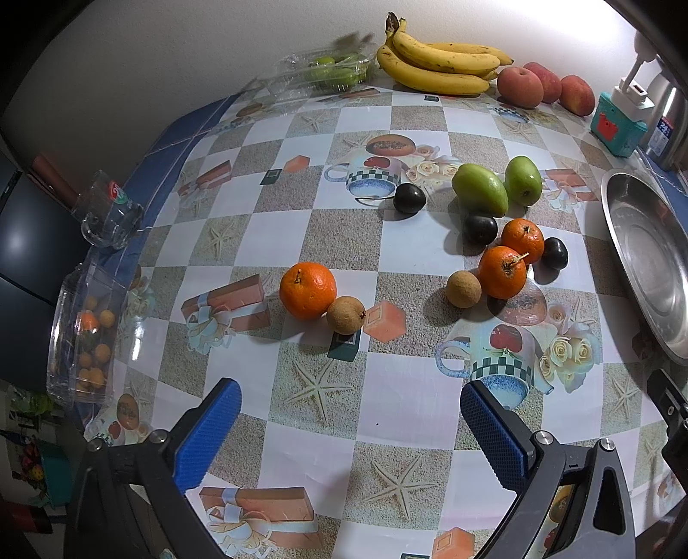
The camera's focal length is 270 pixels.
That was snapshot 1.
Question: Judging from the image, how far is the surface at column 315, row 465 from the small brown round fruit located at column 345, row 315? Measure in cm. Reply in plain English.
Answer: Straight line: 11 centimeters.

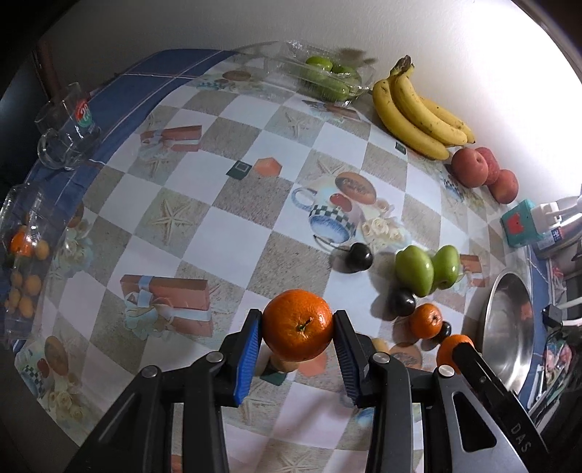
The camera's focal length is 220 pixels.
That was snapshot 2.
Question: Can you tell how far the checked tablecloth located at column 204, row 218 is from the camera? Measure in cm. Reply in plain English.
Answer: Around 20 centimeters.

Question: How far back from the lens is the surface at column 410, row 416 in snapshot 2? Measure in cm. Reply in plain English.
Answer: 4 centimeters or so.

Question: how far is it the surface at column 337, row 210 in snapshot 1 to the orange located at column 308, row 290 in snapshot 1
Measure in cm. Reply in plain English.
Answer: Roughly 10 centimeters.

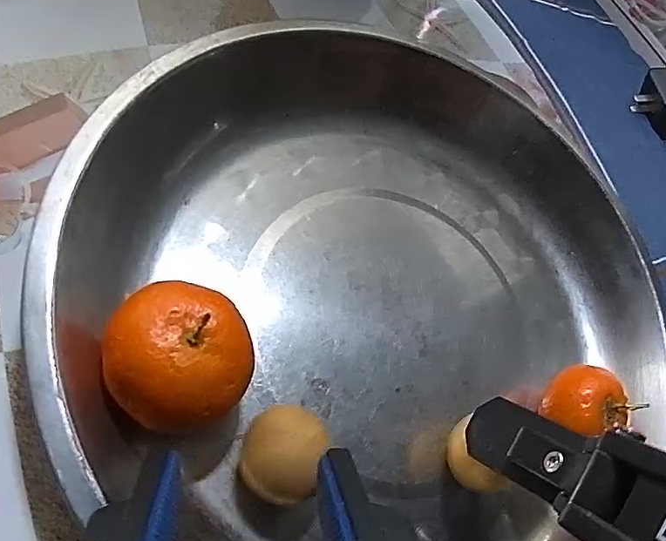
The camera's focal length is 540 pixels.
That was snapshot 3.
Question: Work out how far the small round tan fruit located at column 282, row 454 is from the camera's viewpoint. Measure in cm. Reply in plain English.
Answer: Somewhere near 13 centimeters.

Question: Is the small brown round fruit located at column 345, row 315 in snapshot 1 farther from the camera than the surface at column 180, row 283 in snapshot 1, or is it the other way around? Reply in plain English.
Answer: The surface at column 180, row 283 in snapshot 1 sits farther back.

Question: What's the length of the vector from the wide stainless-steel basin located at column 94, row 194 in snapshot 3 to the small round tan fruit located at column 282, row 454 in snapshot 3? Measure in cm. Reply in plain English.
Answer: roughly 9 centimeters

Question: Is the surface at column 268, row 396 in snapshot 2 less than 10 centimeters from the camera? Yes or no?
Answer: no

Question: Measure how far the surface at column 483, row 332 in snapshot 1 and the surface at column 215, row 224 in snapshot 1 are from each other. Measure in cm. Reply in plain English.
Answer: Around 28 centimeters, point to point.

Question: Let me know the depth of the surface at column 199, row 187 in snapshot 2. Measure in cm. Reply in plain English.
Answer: Approximately 21 centimeters.

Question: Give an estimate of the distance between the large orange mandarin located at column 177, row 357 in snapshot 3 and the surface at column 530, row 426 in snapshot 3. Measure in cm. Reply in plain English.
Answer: I get 9 centimeters.

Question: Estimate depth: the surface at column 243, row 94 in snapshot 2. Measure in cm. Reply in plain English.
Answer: Depth: 26 centimeters.

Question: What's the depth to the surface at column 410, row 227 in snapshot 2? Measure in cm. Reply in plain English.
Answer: Roughly 24 centimeters from the viewpoint.

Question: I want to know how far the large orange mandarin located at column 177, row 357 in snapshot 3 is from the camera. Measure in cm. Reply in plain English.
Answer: Around 12 centimeters.

